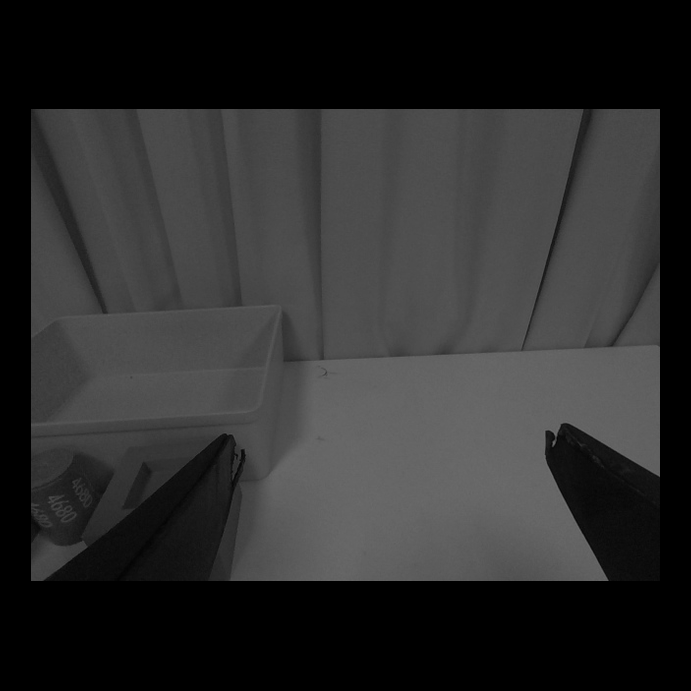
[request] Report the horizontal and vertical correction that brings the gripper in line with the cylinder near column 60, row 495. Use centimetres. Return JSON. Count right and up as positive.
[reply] {"right_cm": -25.3, "up_cm": -20.5}
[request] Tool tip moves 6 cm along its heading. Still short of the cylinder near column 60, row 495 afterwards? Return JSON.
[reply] {"result": true}
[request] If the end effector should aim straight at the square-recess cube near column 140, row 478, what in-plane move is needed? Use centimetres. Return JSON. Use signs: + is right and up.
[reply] {"right_cm": -18.2, "up_cm": -18.7}
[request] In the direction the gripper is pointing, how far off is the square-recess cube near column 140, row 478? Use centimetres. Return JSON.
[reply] {"result_cm": 15.2}
